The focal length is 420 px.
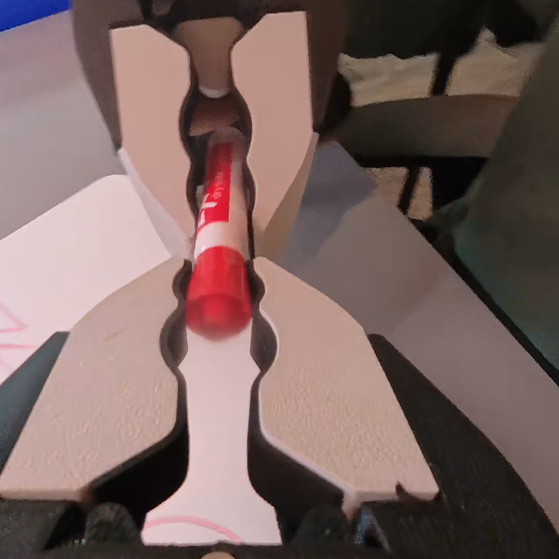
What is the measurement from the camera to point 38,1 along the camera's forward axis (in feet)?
1.564

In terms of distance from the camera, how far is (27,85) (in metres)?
0.405

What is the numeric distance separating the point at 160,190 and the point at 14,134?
0.313 meters

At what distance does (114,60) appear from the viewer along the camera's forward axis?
0.468ft

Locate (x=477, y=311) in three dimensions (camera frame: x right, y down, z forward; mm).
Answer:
(107, 19, 255)

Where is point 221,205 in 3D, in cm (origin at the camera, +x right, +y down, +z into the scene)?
(-2.1, -2.5, 14.0)

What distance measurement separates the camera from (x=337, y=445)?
0.072 meters

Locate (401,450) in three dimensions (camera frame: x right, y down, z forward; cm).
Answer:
(1.9, 2.9, 7.3)

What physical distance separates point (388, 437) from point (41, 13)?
0.627 m

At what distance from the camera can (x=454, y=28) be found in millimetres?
349

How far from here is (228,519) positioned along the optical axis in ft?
0.624

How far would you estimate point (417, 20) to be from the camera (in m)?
0.323

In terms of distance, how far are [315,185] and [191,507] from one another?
224 mm

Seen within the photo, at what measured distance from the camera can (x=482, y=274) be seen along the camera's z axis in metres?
0.267

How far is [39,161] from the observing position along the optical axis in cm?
33.8
